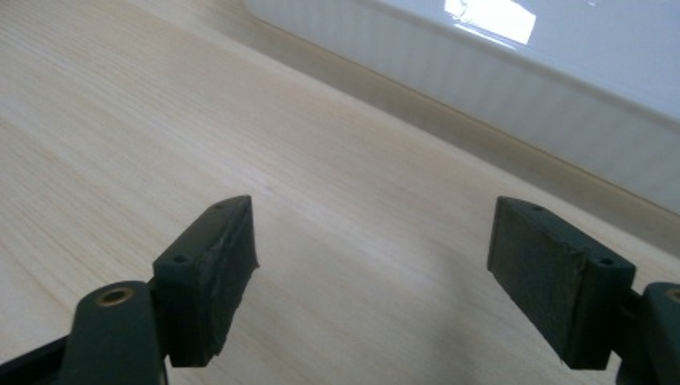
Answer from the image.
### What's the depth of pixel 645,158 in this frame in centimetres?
11.2 cm

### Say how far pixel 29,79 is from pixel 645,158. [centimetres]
24.7 cm

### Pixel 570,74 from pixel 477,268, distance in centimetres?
6.8 cm

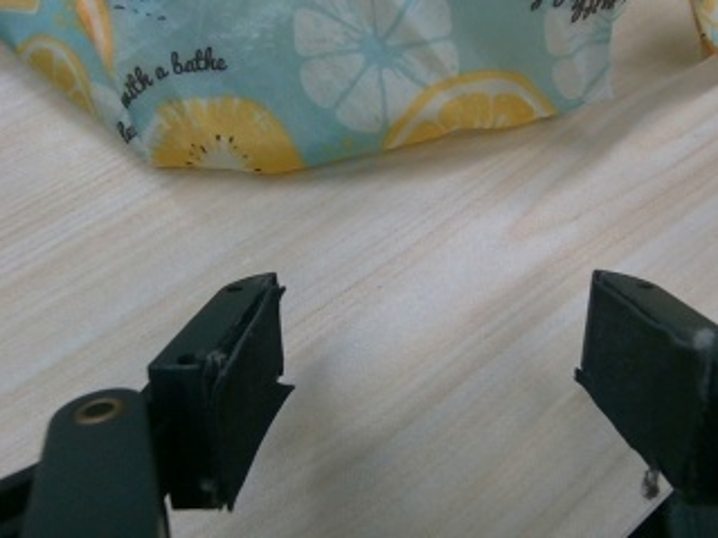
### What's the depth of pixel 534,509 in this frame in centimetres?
10.5 cm

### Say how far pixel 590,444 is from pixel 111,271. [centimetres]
12.9 cm

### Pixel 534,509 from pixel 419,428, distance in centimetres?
3.0 cm

